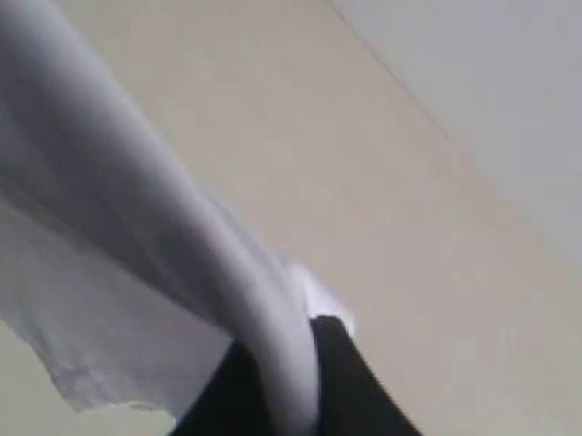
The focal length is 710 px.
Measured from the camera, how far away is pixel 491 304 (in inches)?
25.45

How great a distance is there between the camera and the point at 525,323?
65.7cm

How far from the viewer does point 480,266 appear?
65.8 centimetres

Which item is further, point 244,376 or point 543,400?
point 543,400

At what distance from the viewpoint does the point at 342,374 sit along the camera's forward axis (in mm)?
96

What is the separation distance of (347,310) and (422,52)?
24.8 cm

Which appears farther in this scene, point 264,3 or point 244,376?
point 264,3

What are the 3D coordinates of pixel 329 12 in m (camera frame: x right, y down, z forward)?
(0.038, -0.203, 0.690)

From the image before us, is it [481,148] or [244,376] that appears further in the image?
[481,148]

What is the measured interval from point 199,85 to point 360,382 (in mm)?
514

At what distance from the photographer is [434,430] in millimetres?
570

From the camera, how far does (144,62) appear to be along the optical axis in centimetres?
56.8

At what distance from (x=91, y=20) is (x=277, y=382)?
518 mm

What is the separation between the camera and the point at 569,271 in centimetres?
70.8

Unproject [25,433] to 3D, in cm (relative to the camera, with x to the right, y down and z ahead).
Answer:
(-16.0, 12.9, 44.0)

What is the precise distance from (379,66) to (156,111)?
0.247 meters

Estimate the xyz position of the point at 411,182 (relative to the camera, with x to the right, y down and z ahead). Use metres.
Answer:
(0.112, -0.034, 0.658)

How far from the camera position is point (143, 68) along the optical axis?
56.5cm

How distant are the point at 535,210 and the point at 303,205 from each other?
0.238 m

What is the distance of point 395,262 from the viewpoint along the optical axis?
2.012ft

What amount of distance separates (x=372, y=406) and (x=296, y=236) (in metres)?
0.486
